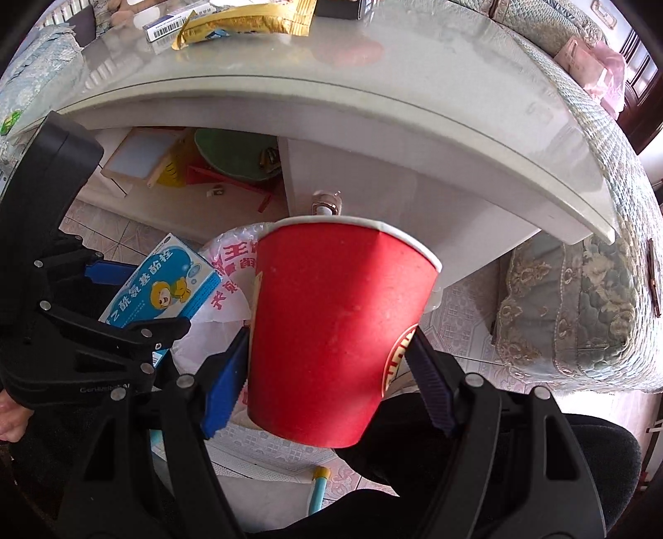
For the red paper cup located at x=331, y=331 versus the desk located at x=372, y=83, the deeper object is the desk.
The front-to-back separation from the spot at pixel x=349, y=247 back to the spot at pixel x=192, y=344 is 7.5 inches.
Along the camera's viewing axis, the spot at pixel x=535, y=230 is 7.5 inches out.
As the crow flies, the spot at pixel x=352, y=316 to the red paper cup located at x=331, y=331 is 0.3 inches.
The front-to-back separation from the spot at pixel x=352, y=316 back to the spot at pixel x=369, y=87 is 0.9 inches.
The real-world distance between the desk located at x=372, y=83 and the spot at pixel x=535, y=230 is approximately 8.3 inches.
